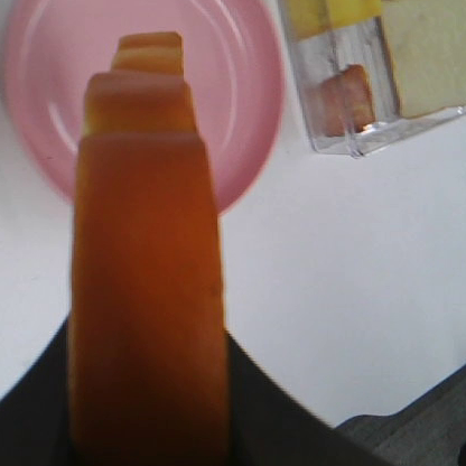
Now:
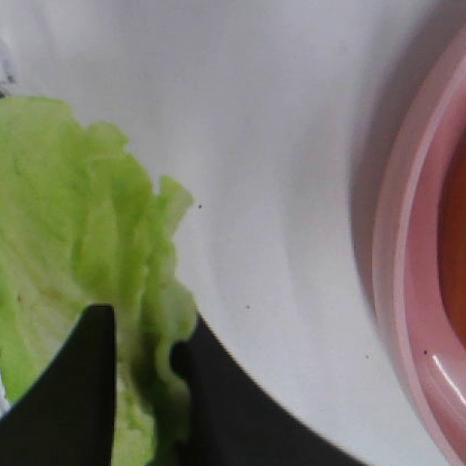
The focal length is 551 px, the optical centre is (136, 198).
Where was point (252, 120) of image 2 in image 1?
out of view
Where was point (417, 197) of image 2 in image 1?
[23, 74]
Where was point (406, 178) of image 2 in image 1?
[11, 61]
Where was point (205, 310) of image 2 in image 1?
out of view
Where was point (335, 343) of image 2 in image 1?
[2, 164]
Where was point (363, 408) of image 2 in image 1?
[25, 201]
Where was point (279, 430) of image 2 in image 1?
on the gripper
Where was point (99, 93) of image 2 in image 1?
out of view
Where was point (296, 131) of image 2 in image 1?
out of view
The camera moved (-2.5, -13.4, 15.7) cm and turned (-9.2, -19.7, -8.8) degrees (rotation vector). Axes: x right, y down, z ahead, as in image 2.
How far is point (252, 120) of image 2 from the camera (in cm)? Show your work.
Match in image 1: out of view, so can't triangulate
Depth by eye ≈ 18.1 cm
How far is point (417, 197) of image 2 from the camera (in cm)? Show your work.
Match in image 1: (23, 74)
Lens distortion: small
Without the rotation = (23, 74) rotated by (9.2, 19.7, 8.8) degrees = (242, -25)
Parallax in y = -25 - 197 = -222 px
Pixels from centre = -25 - 198 = -223 px
Depth = (focal length × move down - pixels from centre × move ahead) / parallax = (551 × (-13.4) - (-223) × 15.7) / (-222) = (-7383.4 - (-3501.1)) / (-222) = -3882.3 / (-222) = 17.5 cm
